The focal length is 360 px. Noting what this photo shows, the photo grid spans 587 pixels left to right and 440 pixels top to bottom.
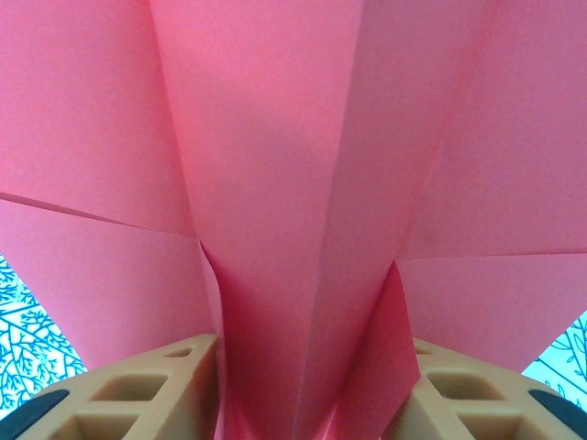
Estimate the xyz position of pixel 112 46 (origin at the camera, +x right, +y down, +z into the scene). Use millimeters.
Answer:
(-31, -29, 61)

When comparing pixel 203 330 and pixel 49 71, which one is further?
pixel 203 330

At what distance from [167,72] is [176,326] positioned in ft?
0.187

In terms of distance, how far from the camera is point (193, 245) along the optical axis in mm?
78

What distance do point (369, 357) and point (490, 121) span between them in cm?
5.5

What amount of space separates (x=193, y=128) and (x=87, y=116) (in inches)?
0.77

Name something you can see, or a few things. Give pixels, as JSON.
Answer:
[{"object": "paper plane", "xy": [274, 138]}]

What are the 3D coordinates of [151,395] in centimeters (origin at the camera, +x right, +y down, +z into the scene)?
(-2.9, 3.6, 7.4)

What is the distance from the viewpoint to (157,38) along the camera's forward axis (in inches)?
2.42

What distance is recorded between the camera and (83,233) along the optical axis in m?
0.075

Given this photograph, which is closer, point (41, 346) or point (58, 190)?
point (58, 190)

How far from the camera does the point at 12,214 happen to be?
72mm

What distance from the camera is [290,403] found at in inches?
3.35

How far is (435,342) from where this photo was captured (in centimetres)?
8.9

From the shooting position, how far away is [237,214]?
0.068 meters

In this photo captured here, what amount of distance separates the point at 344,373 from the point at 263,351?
2.1 cm

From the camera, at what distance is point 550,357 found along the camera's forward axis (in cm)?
9.7

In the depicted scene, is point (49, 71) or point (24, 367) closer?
point (49, 71)
